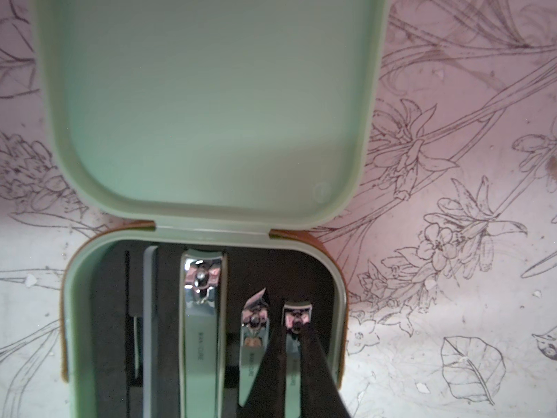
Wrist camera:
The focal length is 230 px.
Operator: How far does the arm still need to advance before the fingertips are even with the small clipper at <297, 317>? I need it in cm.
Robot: That'd be 0.5 centimetres.
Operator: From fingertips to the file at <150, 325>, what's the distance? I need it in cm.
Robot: That's about 5.9 centimetres.
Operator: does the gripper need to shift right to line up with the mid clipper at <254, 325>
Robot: No.
